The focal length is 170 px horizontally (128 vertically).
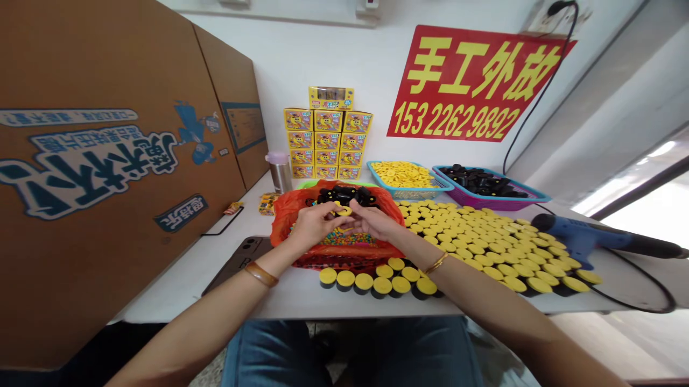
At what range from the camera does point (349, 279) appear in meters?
0.306

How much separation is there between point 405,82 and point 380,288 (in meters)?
0.911

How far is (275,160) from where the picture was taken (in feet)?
1.811

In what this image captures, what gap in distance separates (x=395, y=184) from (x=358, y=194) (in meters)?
0.220

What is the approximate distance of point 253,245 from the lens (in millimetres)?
400

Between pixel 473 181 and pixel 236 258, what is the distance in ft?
2.871

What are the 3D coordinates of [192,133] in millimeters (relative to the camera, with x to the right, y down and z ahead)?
(-311, -171, 361)

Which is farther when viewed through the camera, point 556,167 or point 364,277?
point 556,167

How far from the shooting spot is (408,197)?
645mm

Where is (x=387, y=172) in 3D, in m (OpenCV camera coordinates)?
(0.199, -0.121, 0.704)

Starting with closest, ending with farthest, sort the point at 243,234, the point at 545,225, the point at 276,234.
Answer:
the point at 276,234 → the point at 243,234 → the point at 545,225

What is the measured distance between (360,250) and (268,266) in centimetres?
15.6

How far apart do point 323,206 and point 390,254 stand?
0.171 metres

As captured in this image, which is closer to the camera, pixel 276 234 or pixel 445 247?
pixel 276 234

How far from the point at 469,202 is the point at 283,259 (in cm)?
64.5

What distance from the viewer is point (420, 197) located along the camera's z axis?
656mm

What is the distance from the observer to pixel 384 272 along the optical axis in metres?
0.319

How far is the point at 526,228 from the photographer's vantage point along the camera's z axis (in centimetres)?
47.9

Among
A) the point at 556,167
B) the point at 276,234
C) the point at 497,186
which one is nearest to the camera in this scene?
the point at 276,234

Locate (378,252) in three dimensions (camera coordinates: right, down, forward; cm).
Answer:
(7.1, 14.1, 30.8)

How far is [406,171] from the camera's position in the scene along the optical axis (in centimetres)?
73.0

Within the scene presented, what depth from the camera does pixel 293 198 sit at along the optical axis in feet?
1.517

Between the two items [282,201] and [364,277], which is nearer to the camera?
[364,277]
